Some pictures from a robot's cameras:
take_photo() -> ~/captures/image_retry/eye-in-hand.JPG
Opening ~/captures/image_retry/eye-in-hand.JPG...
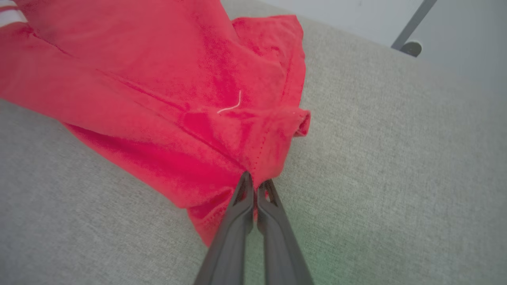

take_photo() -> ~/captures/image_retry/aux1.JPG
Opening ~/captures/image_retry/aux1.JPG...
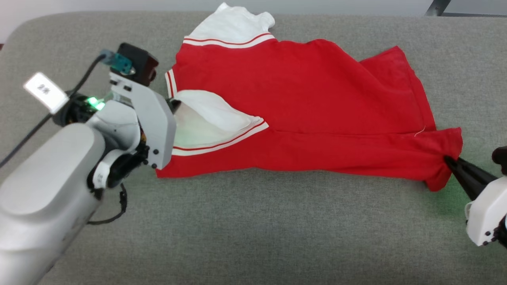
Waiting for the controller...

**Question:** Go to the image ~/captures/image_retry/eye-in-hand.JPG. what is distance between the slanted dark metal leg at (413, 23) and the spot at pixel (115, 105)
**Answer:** ~534mm

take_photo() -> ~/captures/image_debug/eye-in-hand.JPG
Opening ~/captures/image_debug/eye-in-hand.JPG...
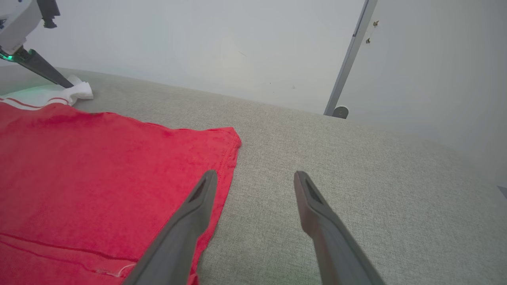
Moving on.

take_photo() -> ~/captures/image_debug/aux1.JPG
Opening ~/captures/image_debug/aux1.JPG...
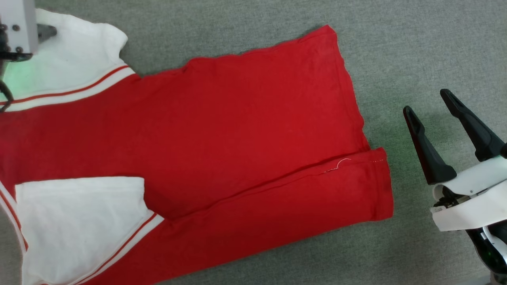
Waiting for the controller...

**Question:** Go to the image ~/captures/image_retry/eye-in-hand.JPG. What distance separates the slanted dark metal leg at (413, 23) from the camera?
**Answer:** ~378mm

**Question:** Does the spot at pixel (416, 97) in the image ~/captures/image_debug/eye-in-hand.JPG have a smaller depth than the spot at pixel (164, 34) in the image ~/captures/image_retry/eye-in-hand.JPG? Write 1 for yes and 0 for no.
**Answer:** 0

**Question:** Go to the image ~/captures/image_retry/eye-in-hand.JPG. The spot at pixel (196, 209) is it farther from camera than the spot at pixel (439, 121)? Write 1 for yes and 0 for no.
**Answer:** 0

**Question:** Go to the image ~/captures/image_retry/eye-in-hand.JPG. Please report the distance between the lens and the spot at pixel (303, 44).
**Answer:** ~222mm

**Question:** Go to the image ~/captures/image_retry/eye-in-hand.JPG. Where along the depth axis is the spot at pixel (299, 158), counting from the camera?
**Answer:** ~158mm

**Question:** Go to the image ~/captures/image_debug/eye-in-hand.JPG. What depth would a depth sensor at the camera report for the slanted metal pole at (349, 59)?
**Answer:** ~467mm

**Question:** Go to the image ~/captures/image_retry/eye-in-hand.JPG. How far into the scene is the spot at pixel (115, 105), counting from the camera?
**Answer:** ~154mm

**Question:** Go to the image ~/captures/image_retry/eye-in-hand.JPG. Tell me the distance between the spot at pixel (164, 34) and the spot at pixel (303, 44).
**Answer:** ~150mm

